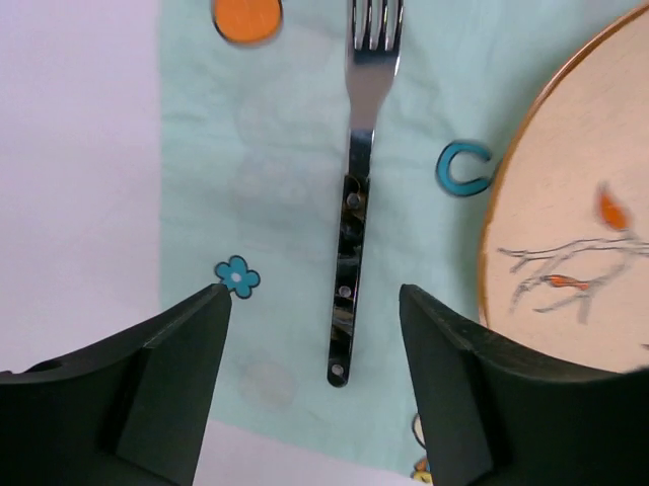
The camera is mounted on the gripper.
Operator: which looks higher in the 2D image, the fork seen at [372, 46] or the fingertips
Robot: the fork seen at [372, 46]
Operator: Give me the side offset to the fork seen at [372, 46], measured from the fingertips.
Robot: right by 26 mm
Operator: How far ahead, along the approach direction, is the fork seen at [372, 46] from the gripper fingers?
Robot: 98 mm
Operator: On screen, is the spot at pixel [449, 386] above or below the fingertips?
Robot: below
